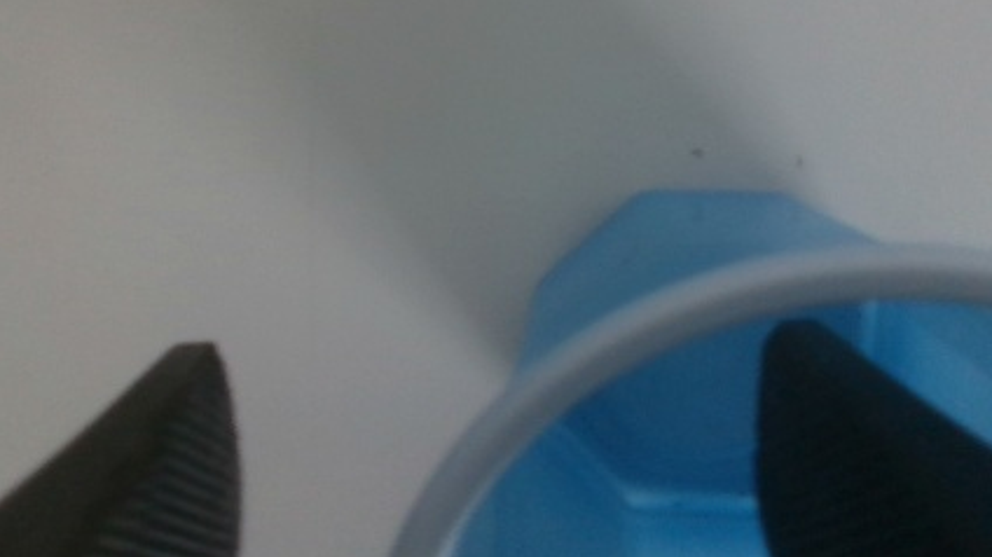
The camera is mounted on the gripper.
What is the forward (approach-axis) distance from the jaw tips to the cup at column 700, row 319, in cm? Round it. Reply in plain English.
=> The fingertips would come level with the cup at column 700, row 319 after a forward move of 3 cm.
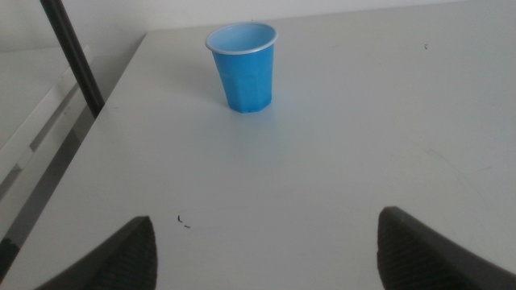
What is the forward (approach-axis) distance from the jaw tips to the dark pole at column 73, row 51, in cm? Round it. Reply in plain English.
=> The fingertips would come level with the dark pole at column 73, row 51 after a forward move of 33 cm.
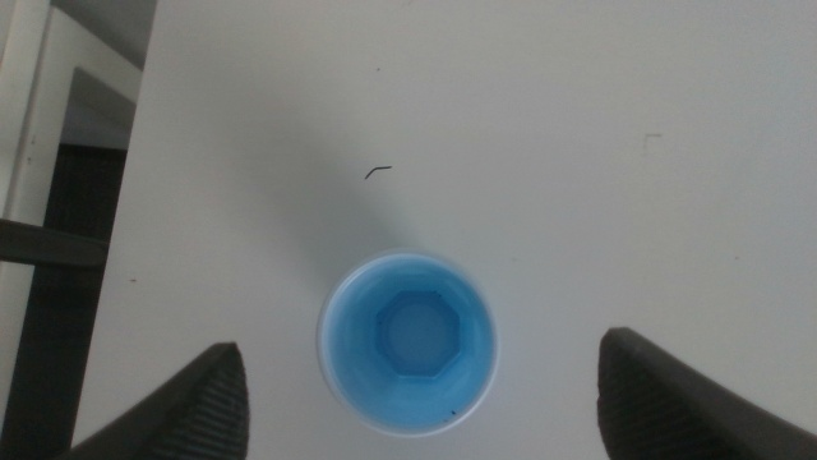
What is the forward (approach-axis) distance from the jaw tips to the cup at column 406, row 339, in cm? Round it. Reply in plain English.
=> The fingertips would come level with the cup at column 406, row 339 after a forward move of 17 cm.
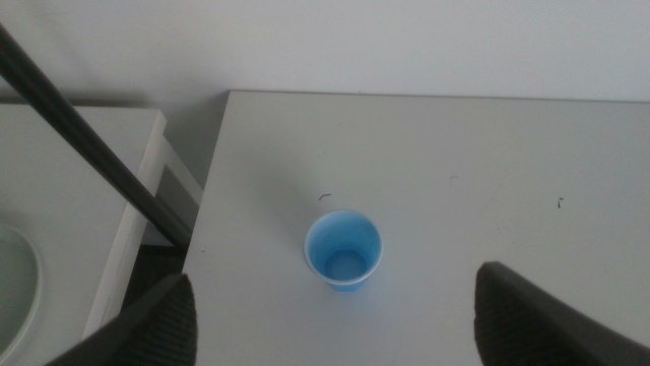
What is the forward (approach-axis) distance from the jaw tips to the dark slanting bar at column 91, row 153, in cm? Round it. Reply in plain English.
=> The fingertips would come level with the dark slanting bar at column 91, row 153 after a forward move of 25 cm.
